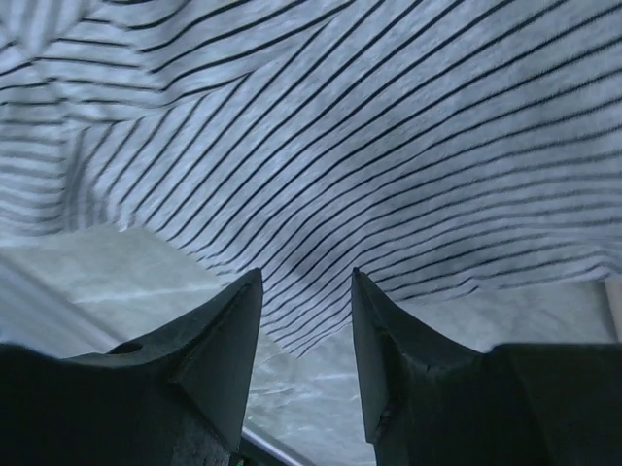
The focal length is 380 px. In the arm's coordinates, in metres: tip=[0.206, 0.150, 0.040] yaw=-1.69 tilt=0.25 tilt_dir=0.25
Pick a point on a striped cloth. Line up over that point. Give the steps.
Striped cloth: pixel (429, 145)
Spot straight below the gripper: (313, 232)
Error right in the picture ≈ 0.043 m
Error up in the picture ≈ 0.046 m
Picture right, in the arm's axes = (cos(yaw), sin(yaw)) = (cos(-1.69), sin(-1.69)) = (-0.119, -0.993)
Picture up, in the arm's axes = (-sin(yaw), cos(yaw)) = (0.993, -0.119)
Move = error right * picture right + error up * picture up = 0.043 * (-0.119, -0.993) + 0.046 * (0.993, -0.119) = (0.041, -0.048) m
Goal = tip + move = (0.206, 0.150) + (0.041, -0.048) = (0.247, 0.102) m
Distance to move = sqrt(0.041^2 + (-0.048)^2) = 0.063 m
Lined up to begin with (within 0.02 m)? 0.063 >= 0.02, so no
